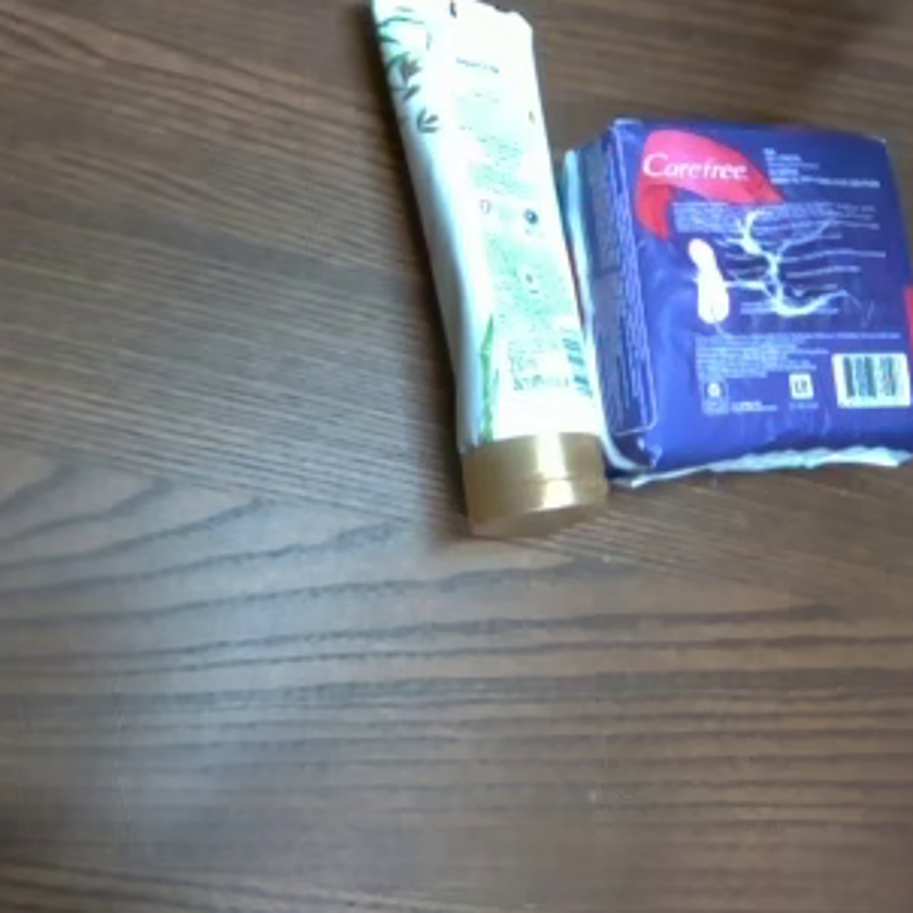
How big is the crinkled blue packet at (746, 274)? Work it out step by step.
Actual size ≈ 12.5 cm
Endpoints: (721, 125), (780, 468)
Size in the image = √((780 − 721)² + (468 − 125)²) = 348 px
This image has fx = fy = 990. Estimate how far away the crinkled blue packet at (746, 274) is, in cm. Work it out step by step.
Distance = focal length × actual size / size in the image = 990 × 12.5 / 348 = 35.6 cm
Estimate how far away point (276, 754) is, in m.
0.318
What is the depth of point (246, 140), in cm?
36.5
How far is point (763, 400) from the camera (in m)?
0.333
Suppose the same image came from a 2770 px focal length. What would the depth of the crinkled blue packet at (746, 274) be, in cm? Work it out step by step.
Distance = focal length × actual size / size in the image = 2770 × 12.5 / 348 = 99.5 cm
